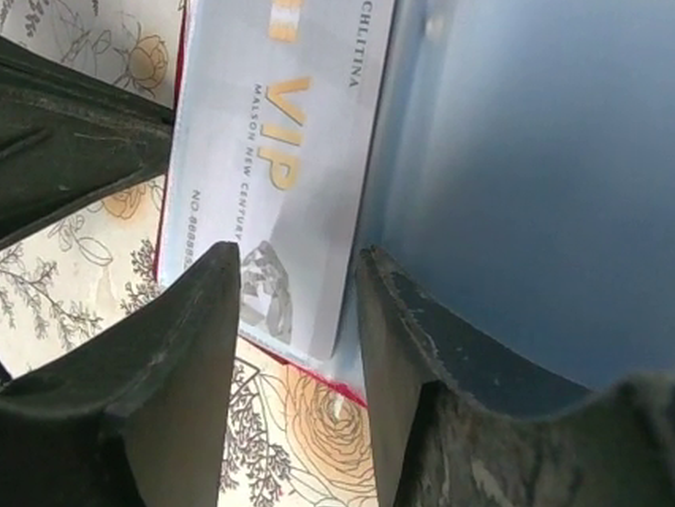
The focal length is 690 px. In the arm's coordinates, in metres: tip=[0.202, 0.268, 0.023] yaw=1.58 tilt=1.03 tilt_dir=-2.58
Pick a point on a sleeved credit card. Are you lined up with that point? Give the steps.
Sleeved credit card: pixel (281, 151)
Going straight down, the gripper lands at: (319, 255)
Gap right in the image ≈ -0.011 m
Gap up in the image ≈ 0.023 m
Image right, in the arm's axes = (cos(yaw), sin(yaw)) = (cos(1.58), sin(1.58)) = (-0.009, 1.000)
Image up, in the arm's axes = (-sin(yaw), cos(yaw)) = (-1.000, -0.009)
Move = gap right · image right + gap up · image up = -0.011 · (-0.009, 1.000) + 0.023 · (-1.000, -0.009) = (-0.023, -0.011) m
Target = tip + move = (0.202, 0.268) + (-0.023, -0.011) = (0.179, 0.257) m
Length of the move = √((-0.023)² + (-0.011)²) = 0.025 m
Lined up (within 0.02 m)? 0.025 ≥ 0.02, so no
